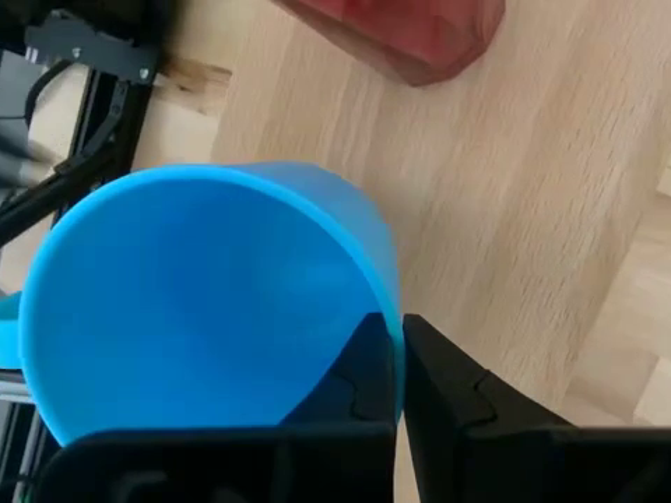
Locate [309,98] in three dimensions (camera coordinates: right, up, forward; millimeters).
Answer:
(-12, 74, 219)

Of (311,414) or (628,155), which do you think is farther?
(628,155)

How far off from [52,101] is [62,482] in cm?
57.4

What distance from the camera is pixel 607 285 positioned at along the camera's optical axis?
156mm

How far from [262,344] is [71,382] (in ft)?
0.19

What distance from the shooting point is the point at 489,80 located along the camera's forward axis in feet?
0.58

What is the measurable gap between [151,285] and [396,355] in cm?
8.1

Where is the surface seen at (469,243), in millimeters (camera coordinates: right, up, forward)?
(54, 3, 179)

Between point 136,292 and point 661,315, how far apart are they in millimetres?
294

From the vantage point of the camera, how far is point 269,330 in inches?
6.16

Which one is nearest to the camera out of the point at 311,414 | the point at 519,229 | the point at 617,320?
the point at 311,414

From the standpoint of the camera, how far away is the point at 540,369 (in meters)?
0.17

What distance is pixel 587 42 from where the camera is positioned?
0.16 m

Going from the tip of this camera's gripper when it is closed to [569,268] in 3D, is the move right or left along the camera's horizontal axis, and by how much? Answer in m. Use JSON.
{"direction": "right", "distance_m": 0.070}

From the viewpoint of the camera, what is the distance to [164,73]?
0.46 meters

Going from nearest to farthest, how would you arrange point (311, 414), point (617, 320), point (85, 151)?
point (311, 414) < point (617, 320) < point (85, 151)

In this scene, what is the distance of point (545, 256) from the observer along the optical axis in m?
0.17

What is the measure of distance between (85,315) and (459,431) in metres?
0.10

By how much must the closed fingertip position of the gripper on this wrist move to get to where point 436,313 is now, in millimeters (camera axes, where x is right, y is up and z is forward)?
(25, -6, 76)

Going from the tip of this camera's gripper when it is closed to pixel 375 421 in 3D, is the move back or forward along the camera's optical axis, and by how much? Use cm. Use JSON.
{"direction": "back", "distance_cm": 4.9}

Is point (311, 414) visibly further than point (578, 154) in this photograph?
No

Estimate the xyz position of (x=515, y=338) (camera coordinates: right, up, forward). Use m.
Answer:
(0.069, -0.034, 0.170)

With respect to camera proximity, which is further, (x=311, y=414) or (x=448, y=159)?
(x=448, y=159)

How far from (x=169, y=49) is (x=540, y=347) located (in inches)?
17.41

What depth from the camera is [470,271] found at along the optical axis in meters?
0.18

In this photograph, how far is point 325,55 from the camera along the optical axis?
0.708ft

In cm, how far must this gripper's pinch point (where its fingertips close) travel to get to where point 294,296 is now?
5.7
